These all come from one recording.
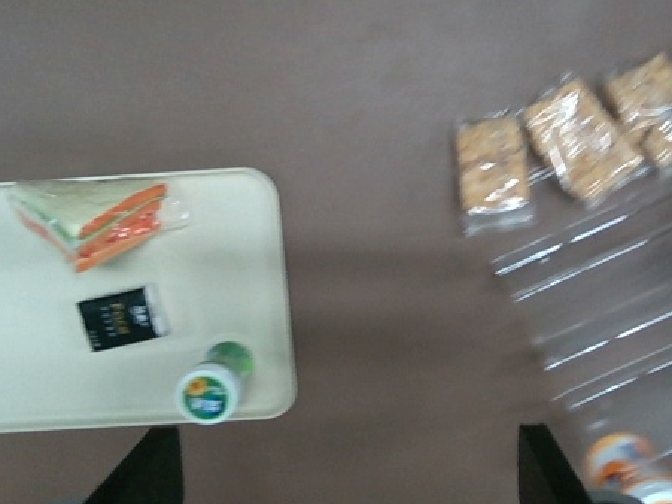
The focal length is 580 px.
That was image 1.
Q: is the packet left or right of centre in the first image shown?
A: right
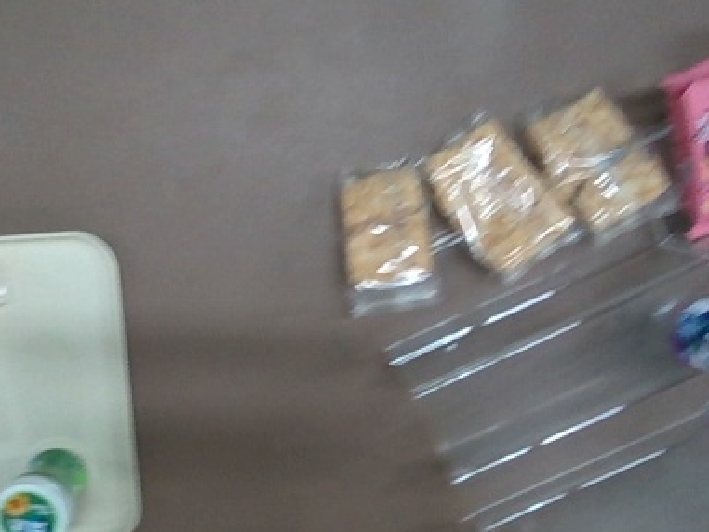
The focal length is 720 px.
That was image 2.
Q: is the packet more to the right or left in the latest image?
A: right
